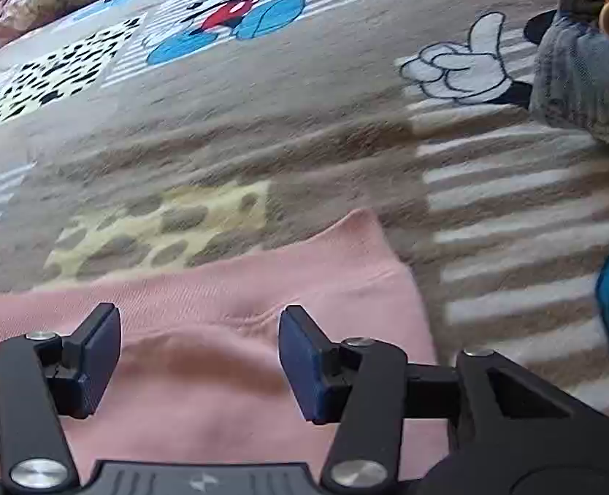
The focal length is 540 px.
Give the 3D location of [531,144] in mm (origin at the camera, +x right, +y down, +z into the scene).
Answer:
(113, -47, 249)

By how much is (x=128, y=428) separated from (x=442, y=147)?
19.7cm

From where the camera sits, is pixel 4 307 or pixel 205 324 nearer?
pixel 205 324

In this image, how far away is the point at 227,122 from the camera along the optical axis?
36.6cm

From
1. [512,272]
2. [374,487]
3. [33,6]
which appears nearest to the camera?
[374,487]

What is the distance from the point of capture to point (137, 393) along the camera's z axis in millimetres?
205

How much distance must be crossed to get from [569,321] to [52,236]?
304 millimetres

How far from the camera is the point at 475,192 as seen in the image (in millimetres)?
238

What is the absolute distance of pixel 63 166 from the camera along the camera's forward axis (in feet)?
1.305

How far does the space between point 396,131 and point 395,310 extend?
13.2cm

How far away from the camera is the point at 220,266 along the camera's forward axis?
259 mm

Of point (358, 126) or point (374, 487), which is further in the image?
point (358, 126)

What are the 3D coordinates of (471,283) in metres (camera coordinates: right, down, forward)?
(0.064, 0.015, 0.202)

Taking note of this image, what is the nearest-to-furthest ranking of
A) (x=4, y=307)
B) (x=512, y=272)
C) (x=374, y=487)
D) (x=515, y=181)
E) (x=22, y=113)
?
(x=374, y=487) < (x=512, y=272) < (x=515, y=181) < (x=4, y=307) < (x=22, y=113)

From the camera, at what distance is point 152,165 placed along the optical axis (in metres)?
0.359

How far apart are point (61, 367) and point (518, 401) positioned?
0.272ft

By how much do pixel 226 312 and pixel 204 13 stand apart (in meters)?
0.536

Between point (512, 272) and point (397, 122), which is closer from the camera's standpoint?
point (512, 272)

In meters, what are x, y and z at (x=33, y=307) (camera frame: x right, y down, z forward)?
(-0.149, 0.037, 0.275)

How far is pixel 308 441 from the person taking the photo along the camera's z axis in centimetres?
17.3

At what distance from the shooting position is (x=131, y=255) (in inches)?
11.49

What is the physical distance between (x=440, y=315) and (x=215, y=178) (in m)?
0.172

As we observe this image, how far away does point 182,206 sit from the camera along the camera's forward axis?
0.309 metres
